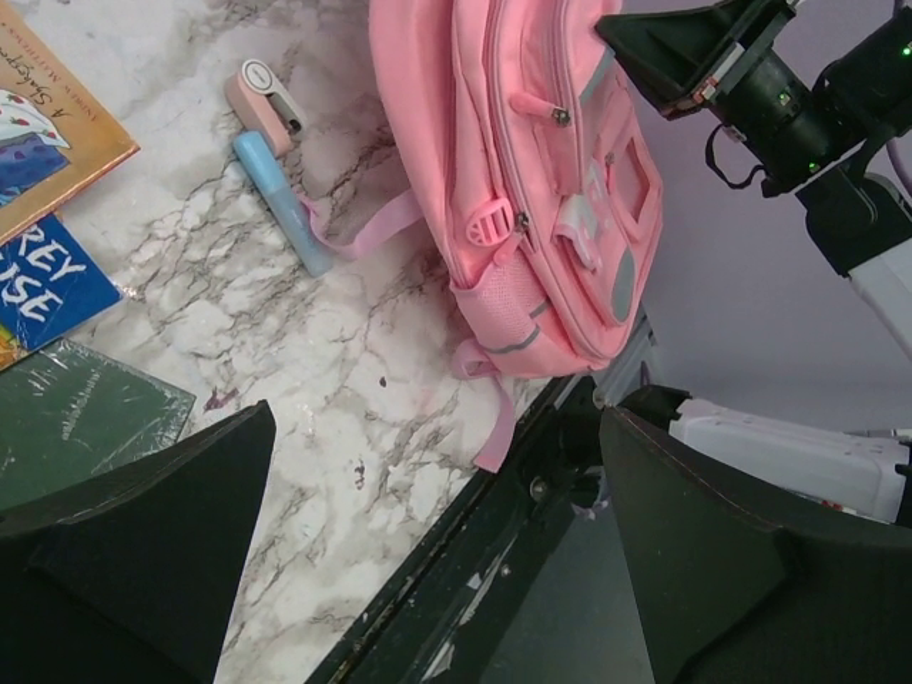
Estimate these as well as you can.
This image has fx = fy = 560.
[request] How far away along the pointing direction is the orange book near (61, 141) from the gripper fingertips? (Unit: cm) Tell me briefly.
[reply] Roughly 19.0 cm.
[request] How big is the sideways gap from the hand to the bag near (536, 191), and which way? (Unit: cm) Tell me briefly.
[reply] 6.7 cm to the right.
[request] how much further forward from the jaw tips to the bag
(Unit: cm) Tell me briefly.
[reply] About 29.6 cm along the axis.
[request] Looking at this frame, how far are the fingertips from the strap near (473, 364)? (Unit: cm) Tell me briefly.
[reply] Approximately 39.3 cm.
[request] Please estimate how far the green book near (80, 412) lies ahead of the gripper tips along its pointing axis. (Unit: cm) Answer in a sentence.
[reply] The green book near (80, 412) is 9.4 cm ahead.
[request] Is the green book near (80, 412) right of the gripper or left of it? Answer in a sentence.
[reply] That's left.
